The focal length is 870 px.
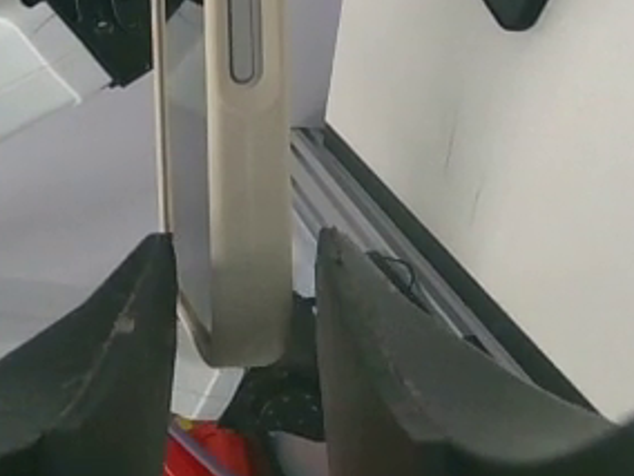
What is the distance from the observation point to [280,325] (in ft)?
0.436

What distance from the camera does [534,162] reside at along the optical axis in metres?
0.475

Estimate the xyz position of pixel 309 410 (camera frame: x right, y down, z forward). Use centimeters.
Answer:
(-0.6, 10.1, 53.3)

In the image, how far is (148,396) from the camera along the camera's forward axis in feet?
0.358

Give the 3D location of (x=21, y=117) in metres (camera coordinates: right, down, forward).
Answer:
(-0.126, -0.051, 0.360)

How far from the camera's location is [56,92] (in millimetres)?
352

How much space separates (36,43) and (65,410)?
292mm

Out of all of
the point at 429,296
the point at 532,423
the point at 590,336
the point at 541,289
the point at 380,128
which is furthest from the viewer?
the point at 380,128

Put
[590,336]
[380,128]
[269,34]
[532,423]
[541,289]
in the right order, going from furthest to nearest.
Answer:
[380,128], [541,289], [590,336], [269,34], [532,423]

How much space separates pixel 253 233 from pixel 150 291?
0.020 meters

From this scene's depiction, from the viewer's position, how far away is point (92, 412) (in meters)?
0.077

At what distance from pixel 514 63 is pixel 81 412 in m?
0.445

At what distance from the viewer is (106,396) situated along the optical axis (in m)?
0.082

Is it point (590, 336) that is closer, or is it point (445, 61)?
point (590, 336)

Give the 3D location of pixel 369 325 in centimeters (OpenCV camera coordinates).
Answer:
(0.6, 1.0, 10.1)

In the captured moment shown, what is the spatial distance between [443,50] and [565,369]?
0.216 metres

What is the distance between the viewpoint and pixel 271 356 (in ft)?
0.440

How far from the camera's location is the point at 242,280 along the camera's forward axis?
0.130m

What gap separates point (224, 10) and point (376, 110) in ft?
1.786

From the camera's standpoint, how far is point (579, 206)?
442mm

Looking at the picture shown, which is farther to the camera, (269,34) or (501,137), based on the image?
(501,137)

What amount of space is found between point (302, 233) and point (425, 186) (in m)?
0.227
